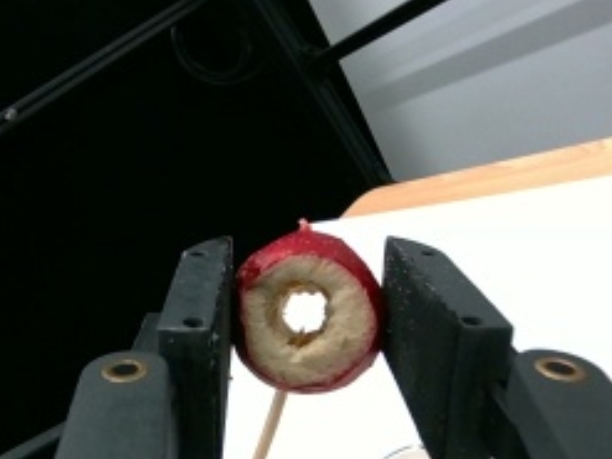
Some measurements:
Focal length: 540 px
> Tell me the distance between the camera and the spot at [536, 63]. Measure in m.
1.51 metres.
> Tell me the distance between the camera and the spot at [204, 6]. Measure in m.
1.46 metres.
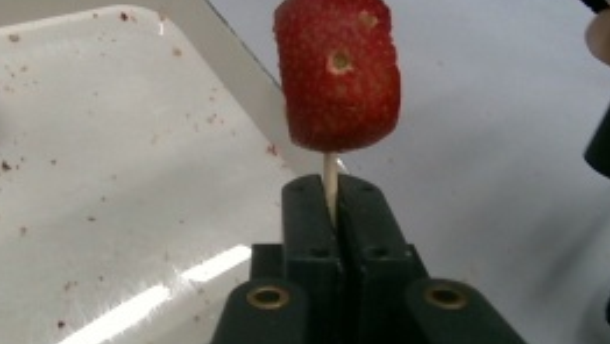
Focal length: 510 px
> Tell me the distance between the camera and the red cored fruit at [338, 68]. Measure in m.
0.07 metres.
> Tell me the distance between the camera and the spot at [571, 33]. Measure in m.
0.37 metres.
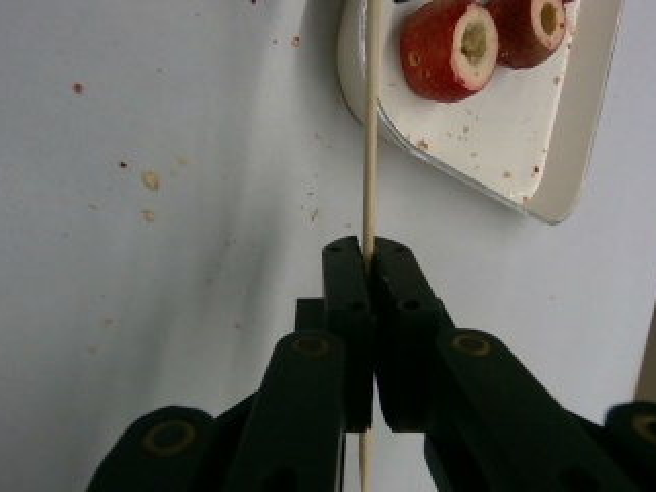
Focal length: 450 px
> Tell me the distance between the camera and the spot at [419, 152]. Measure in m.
0.13 metres.
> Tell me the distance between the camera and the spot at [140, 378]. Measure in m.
0.11 metres.
